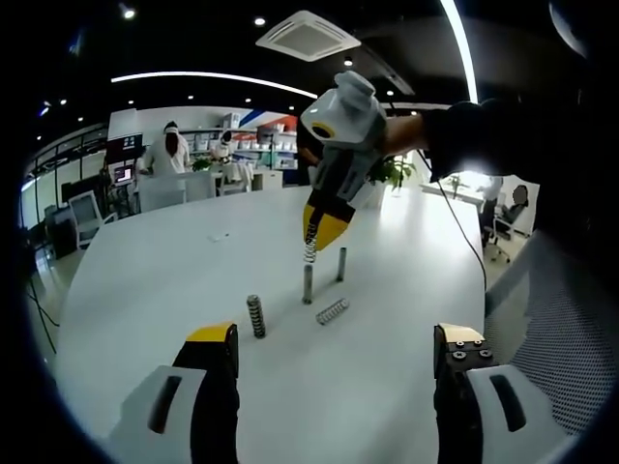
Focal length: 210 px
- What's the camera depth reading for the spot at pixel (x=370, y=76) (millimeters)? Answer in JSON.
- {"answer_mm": 2917}
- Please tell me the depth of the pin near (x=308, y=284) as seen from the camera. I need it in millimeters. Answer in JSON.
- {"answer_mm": 272}
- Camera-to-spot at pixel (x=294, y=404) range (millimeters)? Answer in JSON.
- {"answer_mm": 136}
